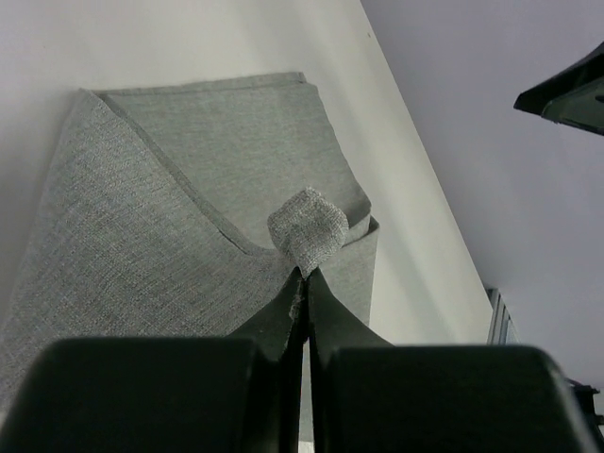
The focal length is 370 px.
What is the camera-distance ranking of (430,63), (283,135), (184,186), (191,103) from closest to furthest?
(184,186) → (191,103) → (283,135) → (430,63)

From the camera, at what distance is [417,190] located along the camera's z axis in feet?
1.908

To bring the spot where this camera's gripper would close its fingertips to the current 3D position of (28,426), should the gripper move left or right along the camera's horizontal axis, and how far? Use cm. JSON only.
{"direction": "left", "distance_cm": 2.1}

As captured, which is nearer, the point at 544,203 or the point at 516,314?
the point at 544,203

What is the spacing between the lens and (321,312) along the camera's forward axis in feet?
0.317

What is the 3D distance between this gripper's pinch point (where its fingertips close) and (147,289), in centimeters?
11.9

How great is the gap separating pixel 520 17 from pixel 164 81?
0.553m

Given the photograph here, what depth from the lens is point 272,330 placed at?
0.085 m

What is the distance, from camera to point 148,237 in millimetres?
229

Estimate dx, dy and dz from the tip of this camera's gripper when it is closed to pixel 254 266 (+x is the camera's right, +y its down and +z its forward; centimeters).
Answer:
(-3.9, 1.1, 13.6)

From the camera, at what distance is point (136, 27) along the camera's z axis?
10.24 inches

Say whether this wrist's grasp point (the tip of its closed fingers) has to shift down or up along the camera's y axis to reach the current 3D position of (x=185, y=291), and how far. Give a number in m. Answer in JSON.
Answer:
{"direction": "down", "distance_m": 0.022}

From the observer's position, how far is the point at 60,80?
8.35 inches

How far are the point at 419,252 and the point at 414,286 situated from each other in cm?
6.0

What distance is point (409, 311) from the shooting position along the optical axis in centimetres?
46.3

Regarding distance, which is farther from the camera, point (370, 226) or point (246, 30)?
point (370, 226)

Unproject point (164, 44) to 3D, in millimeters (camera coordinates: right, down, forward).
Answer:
(-107, -138, 275)

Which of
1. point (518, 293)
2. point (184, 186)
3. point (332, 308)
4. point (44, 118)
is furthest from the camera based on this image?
point (518, 293)

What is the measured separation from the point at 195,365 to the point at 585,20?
0.703 m

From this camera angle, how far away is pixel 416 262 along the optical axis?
0.512 m

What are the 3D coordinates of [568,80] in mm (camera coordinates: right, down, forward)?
(218, -123, 304)

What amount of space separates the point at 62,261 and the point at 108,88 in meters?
0.114

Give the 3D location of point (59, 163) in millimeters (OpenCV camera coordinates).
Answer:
(-135, -35, 199)

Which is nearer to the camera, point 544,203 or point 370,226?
point 370,226

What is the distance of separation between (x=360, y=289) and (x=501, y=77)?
46.3 cm

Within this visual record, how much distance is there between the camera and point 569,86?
30.3 centimetres

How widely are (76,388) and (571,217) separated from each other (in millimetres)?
785
